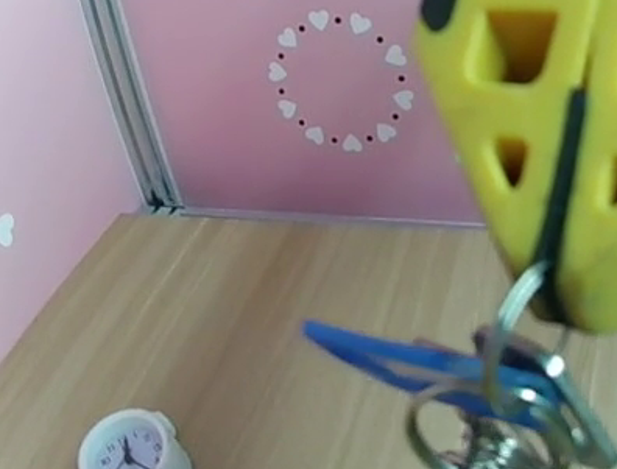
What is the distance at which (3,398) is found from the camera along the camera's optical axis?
60.9 centimetres

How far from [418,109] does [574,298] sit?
2.137 ft

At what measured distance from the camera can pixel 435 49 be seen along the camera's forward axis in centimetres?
7.7

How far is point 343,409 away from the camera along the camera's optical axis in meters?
0.51

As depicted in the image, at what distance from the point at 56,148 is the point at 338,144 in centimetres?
34.6

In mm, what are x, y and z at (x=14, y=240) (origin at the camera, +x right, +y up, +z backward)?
(-342, -9, -688)

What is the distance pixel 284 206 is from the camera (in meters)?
0.85

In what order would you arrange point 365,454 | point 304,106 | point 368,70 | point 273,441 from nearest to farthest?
1. point 365,454
2. point 273,441
3. point 368,70
4. point 304,106

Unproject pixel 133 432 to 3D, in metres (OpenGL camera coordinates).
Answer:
(-0.148, -0.158, -0.499)

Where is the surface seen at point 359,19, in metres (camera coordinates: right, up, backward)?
(0.048, 0.224, -0.657)

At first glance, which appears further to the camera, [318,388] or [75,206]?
[75,206]

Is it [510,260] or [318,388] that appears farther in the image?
[318,388]

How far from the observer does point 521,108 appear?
6.8cm

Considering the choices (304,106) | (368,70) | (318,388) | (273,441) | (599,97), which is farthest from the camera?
(304,106)

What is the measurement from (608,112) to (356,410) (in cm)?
47.1

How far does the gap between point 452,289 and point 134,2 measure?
0.51m

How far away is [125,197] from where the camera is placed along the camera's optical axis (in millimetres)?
862

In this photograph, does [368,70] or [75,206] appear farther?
[75,206]

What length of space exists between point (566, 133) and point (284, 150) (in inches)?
29.14

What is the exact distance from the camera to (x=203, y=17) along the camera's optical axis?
0.73 meters

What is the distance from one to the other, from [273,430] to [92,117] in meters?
0.49

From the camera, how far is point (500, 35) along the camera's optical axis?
0.07 metres

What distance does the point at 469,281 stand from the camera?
1.956ft
